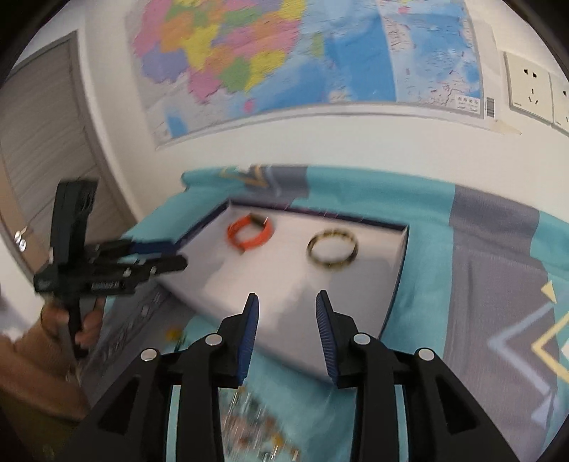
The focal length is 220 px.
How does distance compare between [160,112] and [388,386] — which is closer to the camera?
[388,386]

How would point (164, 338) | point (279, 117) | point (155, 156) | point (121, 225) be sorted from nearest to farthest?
1. point (164, 338)
2. point (279, 117)
3. point (155, 156)
4. point (121, 225)

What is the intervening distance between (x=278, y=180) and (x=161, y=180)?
2.133 feet

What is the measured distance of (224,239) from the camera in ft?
1.09

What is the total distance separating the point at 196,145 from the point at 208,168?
0.08m

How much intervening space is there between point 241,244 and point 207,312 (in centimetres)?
10.4

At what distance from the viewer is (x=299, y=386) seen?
0.15 metres

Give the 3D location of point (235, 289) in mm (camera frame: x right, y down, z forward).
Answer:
(-60, 51, 248)

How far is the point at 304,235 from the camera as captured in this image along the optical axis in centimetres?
29.4

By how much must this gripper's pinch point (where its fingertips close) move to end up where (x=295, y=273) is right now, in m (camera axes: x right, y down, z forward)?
(0.009, -0.005, 0.117)

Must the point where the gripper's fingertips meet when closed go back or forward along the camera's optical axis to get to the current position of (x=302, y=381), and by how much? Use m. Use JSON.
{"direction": "forward", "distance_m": 0.024}

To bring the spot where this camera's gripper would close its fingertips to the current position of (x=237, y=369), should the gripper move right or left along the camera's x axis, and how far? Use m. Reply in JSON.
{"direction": "left", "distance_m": 0.017}

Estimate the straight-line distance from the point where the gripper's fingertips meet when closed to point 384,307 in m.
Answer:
0.11

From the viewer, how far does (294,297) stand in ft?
0.72

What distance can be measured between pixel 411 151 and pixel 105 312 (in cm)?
55.1

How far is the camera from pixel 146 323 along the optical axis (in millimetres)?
230

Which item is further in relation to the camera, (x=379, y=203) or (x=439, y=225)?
(x=379, y=203)

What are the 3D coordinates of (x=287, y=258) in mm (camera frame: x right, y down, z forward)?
(1, 17, 268)

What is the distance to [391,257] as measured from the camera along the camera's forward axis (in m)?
0.23

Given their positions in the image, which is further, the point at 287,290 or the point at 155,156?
the point at 155,156

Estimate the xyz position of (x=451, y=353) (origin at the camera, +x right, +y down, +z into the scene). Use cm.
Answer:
(14.2, 9.3, 12.9)

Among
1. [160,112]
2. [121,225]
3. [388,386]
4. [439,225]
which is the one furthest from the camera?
[121,225]

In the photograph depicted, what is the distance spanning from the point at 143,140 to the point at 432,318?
1028 millimetres

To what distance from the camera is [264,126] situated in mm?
385

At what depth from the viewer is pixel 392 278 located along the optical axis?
209mm

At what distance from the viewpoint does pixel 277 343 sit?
7.22 inches

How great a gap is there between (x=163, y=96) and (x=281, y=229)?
1.889 feet
